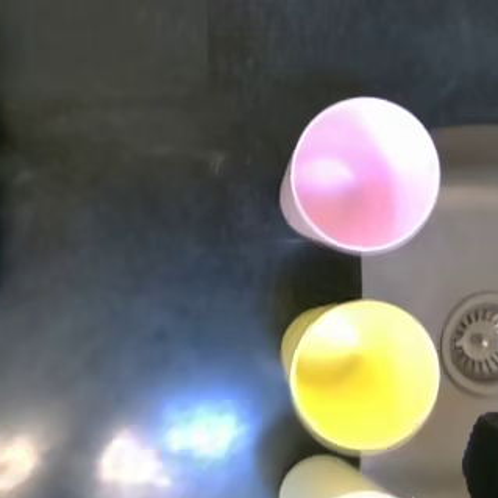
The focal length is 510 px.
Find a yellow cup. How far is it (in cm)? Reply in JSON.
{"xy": [359, 356], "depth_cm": 31.4}
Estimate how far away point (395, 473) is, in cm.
34.3
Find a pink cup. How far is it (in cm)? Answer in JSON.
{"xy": [362, 174], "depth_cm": 30.7}
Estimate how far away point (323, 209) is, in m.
0.324
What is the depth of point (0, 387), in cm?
31.5
